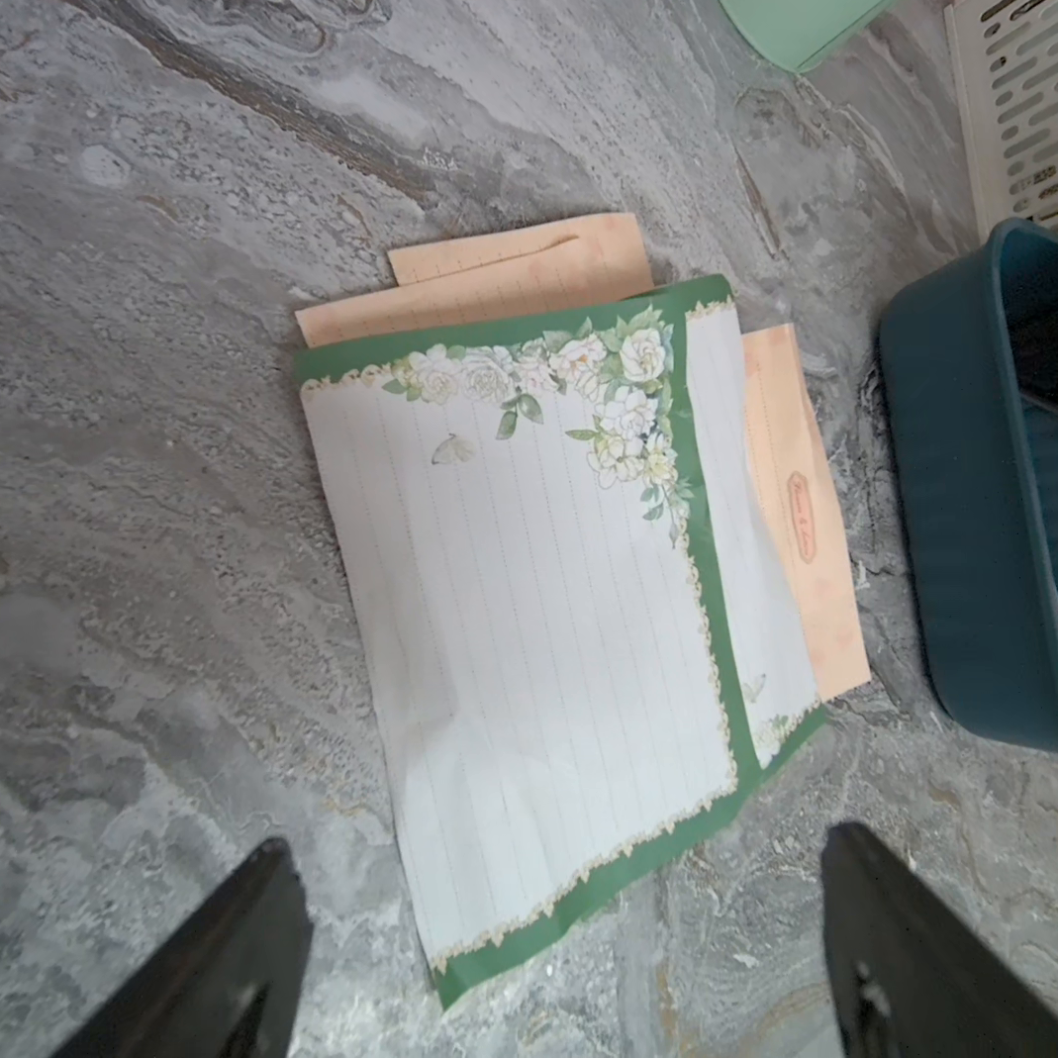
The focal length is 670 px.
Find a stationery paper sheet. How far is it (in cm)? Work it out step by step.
Pixel: (531, 453)
Endpoints: (511, 319), (631, 879)
Apparent size = √((631 - 511)² + (879 - 319)²) = 573 px
True size ≈ 16.6 cm
Depth = focal length × true size / apparent size = 670 × 16.6 / 573 = 19.4 cm
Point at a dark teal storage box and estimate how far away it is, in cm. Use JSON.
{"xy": [1032, 503], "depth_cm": 28.1}
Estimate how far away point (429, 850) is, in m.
0.181
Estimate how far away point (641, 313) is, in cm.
21.2
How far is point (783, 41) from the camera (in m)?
0.327
